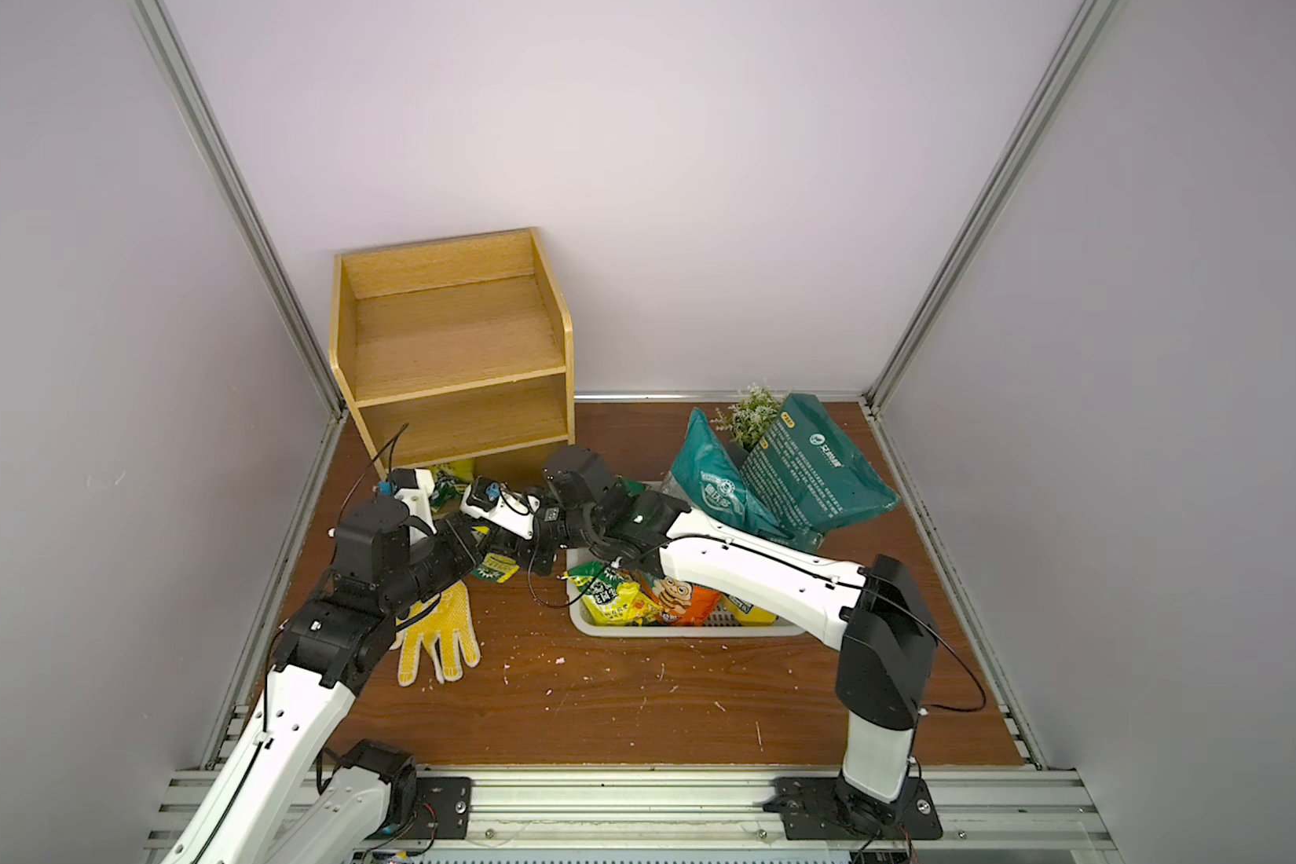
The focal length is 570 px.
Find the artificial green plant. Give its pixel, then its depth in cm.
(748, 419), 96.4 cm
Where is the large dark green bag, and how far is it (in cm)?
(807, 474), 77.5 cm
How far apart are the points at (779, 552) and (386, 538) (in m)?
0.367
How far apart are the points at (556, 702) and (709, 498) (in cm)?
37.7
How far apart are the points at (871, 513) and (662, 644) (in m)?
0.373
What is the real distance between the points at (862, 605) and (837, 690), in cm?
7.9
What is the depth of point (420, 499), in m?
0.668
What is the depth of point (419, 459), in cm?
92.1
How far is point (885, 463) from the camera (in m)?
1.169
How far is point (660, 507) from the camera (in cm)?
60.2
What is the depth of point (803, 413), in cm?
82.7
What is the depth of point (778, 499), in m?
0.803
